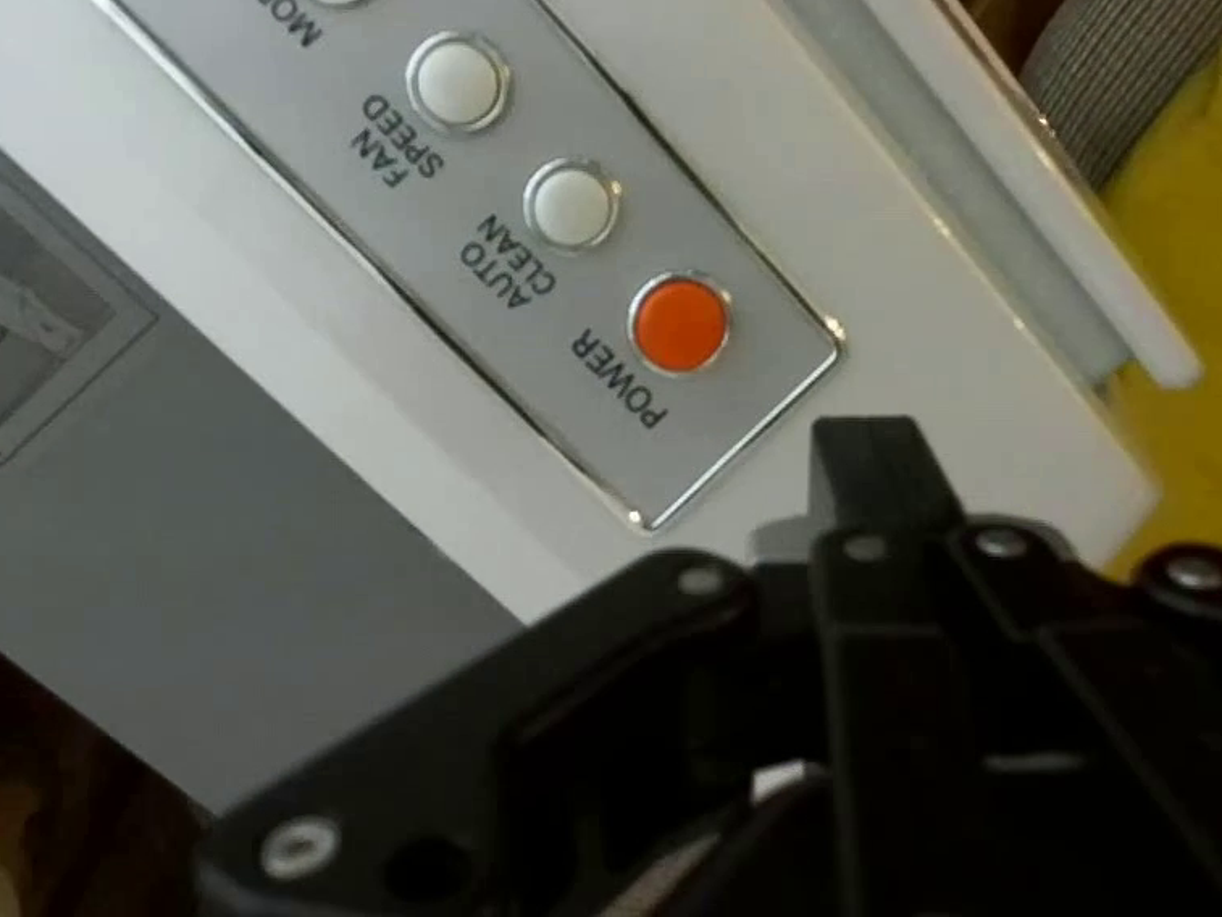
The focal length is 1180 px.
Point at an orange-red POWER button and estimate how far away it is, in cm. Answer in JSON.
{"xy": [678, 322], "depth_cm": 19.4}
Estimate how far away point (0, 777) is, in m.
0.617
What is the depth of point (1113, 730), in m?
0.091
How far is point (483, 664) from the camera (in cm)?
10.7
